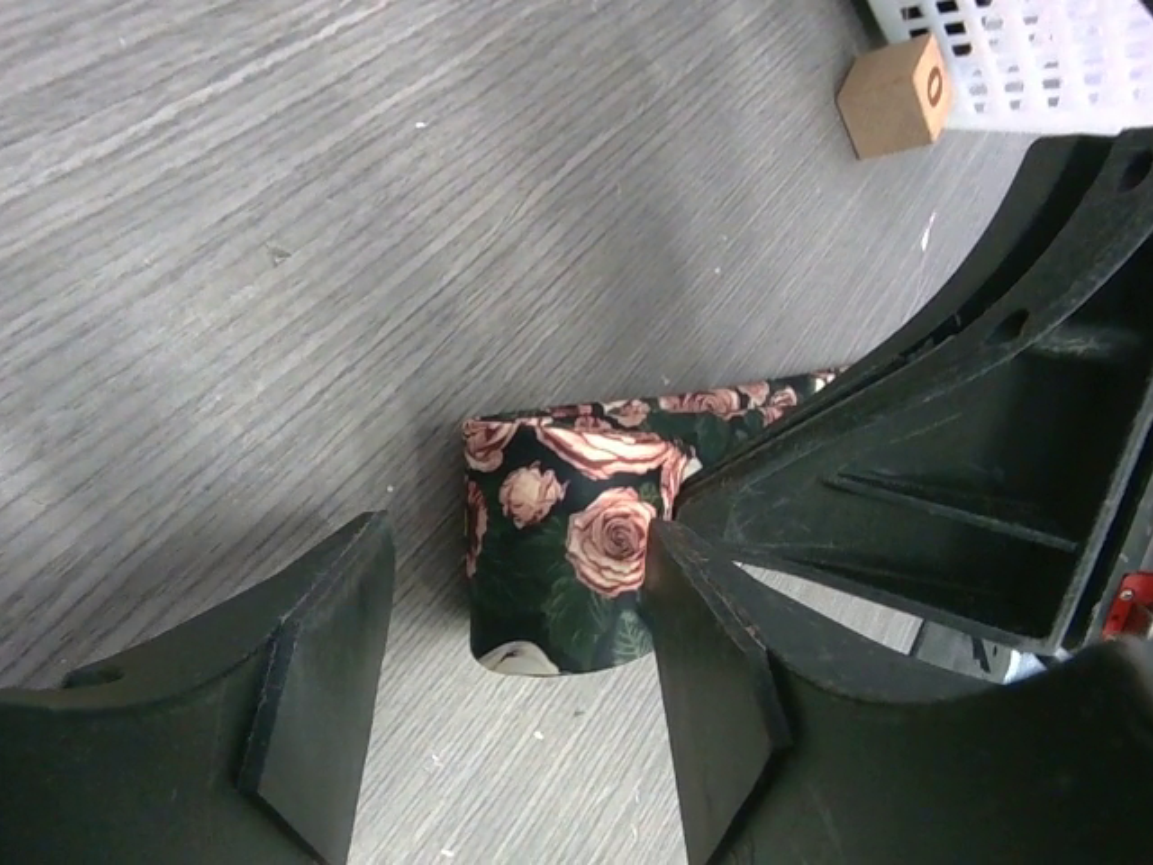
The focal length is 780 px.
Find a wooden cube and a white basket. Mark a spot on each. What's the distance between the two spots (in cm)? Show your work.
Wooden cube: at (898, 89), depth ≈ 28.6 cm
White basket: at (1062, 63), depth ≈ 27.9 cm
Gap in the image plane ≈ 5.6 cm
Depth gap = 28.6 − 27.9 = 0.7 cm
Straight-line distance = √(gap in the image plane² + depth gap²) = √(5.6² + 0.7²) = 5.6 cm
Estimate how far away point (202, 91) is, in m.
0.136
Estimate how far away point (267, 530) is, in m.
0.145
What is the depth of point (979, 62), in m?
0.297
